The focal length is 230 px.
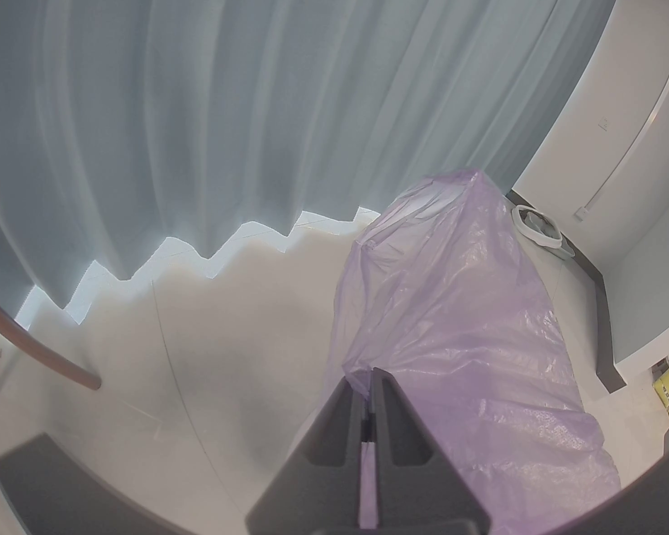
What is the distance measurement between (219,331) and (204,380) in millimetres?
105

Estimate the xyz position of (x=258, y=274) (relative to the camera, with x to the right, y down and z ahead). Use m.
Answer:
(-0.193, 0.018, 0.583)

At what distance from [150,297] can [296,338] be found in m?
0.348

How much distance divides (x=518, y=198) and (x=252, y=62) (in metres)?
2.130

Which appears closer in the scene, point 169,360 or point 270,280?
point 169,360

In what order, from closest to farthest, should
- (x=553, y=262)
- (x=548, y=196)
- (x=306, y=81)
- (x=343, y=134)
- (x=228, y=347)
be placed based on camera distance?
(x=306, y=81) → (x=228, y=347) → (x=343, y=134) → (x=553, y=262) → (x=548, y=196)

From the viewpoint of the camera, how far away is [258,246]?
64.5 centimetres

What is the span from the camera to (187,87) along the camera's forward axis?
264mm

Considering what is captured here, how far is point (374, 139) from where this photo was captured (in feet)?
1.798

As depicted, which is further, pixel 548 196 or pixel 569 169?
pixel 548 196

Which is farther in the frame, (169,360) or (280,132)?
(280,132)

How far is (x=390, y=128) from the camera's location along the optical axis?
0.528 meters

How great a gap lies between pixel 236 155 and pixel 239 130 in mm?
55

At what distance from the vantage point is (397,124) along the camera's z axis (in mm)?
593

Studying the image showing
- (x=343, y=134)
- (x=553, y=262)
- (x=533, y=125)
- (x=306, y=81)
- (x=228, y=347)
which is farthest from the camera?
(x=553, y=262)

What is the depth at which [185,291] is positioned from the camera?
0.498 m

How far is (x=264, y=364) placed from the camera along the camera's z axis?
0.446 m

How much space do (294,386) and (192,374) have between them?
19.6 cm

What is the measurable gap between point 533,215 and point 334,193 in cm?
169.8

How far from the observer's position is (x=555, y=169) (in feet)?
4.163

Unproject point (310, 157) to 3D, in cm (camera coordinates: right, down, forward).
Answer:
(-5.9, -25.5, 51.4)

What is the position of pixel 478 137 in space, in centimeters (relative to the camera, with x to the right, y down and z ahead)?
(60.6, -55.5, 79.5)

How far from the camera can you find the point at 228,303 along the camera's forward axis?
1.680 feet
